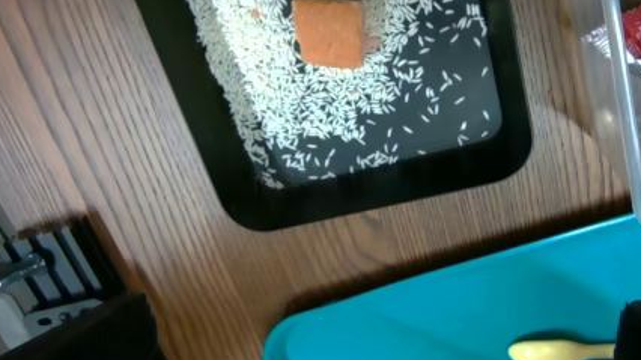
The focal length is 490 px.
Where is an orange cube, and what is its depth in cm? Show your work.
Location: (327, 17)
Opposite edges: (297, 31), (361, 31)
Size in pixels = 361 − 297 = 64 px
Physical size ≈ 3.6 cm
Depth = focal length × physical size / size in pixels = 490 × 3.6 / 64 = 27.6 cm
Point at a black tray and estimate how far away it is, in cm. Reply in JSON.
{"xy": [262, 207], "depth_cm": 31.6}
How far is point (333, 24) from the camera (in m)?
0.265
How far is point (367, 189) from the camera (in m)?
0.312
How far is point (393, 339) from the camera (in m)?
0.371
